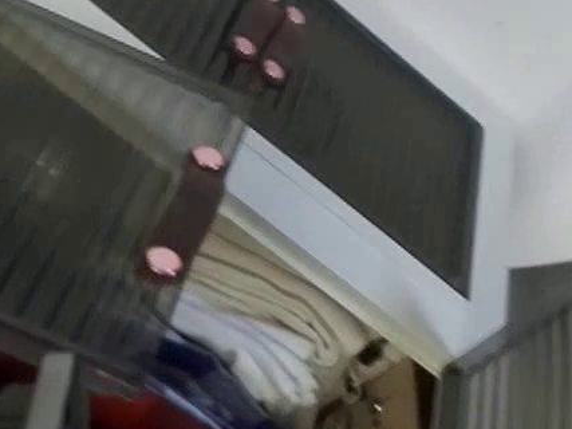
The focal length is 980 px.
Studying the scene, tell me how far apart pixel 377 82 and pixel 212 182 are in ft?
0.817

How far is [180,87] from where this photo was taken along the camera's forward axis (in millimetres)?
588

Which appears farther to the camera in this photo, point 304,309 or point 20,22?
point 304,309

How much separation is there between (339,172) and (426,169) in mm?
93

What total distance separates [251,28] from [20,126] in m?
0.235

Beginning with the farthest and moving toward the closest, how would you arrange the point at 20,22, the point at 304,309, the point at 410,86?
the point at 410,86, the point at 304,309, the point at 20,22

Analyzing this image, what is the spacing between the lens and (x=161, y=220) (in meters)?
0.507

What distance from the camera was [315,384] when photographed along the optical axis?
23.82 inches

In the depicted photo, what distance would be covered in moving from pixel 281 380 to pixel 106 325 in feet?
0.600

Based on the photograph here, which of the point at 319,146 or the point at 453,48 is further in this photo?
the point at 453,48

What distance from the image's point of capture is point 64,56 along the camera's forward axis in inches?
21.24

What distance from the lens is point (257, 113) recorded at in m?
0.630

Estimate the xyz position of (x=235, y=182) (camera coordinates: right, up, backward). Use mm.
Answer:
(-30, 18, -570)

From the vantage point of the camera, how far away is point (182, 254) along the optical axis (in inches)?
19.49

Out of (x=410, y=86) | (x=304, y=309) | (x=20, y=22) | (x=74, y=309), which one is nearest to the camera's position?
(x=74, y=309)

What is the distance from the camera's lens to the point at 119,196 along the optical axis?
504mm

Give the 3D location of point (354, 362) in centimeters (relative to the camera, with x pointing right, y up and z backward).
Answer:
(4.4, -9.8, -65.1)

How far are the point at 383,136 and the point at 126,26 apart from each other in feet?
0.673

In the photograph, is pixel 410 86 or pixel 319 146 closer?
pixel 319 146

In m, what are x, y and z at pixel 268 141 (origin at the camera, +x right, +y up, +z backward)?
(-0.012, 0.045, -0.616)

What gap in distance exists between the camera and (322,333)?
622 mm

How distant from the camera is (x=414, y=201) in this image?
2.218ft

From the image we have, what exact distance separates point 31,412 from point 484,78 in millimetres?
739
